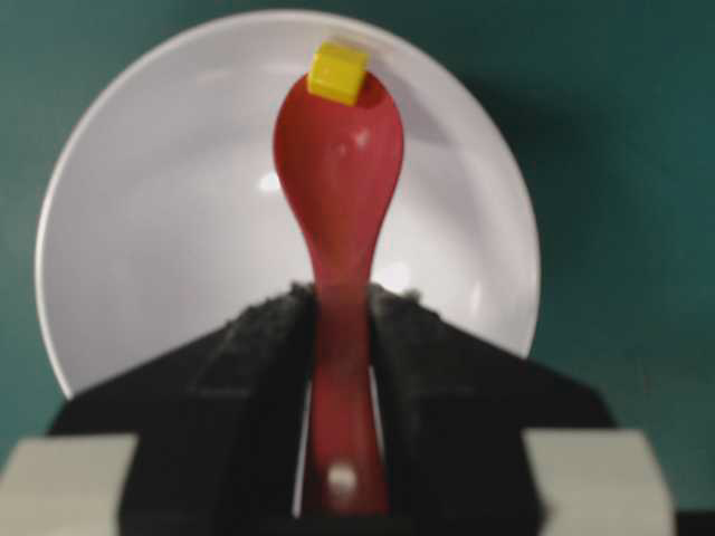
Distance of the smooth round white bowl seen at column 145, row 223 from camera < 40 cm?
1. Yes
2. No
1.
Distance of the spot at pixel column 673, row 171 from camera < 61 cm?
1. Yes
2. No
1.
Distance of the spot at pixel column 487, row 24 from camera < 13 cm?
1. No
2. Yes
1.
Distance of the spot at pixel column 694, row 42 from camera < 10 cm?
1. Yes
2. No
2.
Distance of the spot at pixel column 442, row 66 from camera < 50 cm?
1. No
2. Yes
2.
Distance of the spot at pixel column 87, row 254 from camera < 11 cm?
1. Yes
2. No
2.
